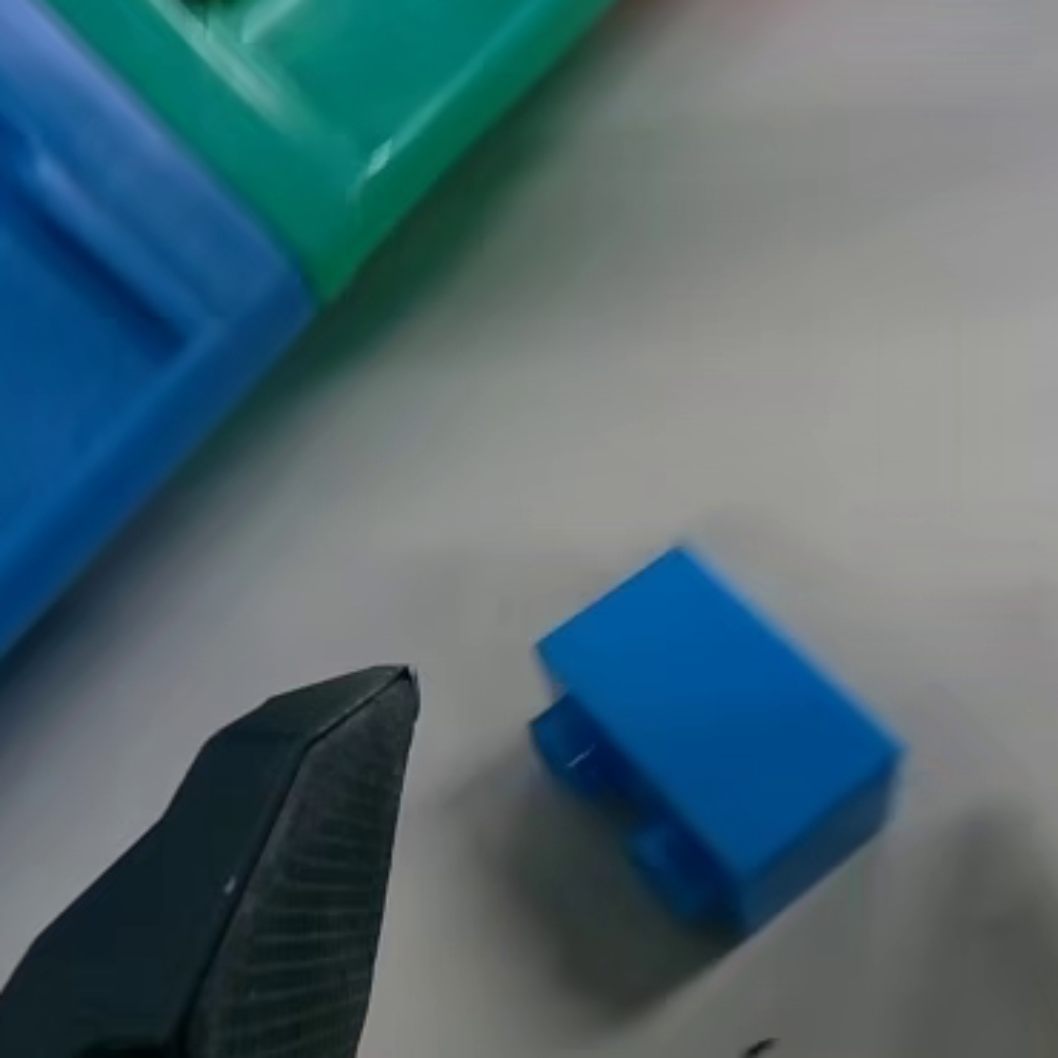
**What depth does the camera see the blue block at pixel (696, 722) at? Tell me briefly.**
Approximately 10.2 centimetres.

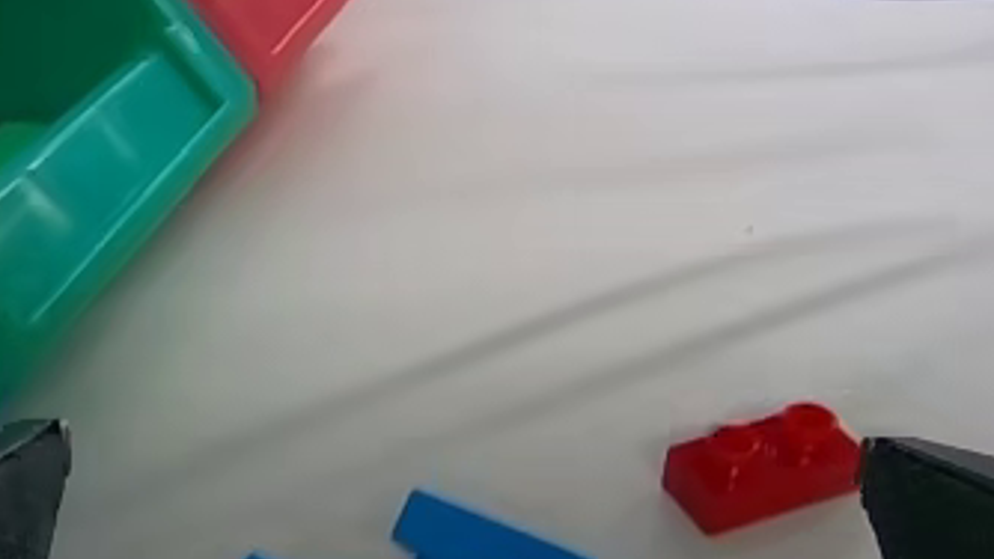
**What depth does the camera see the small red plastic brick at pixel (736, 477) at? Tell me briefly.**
Approximately 20.0 centimetres.

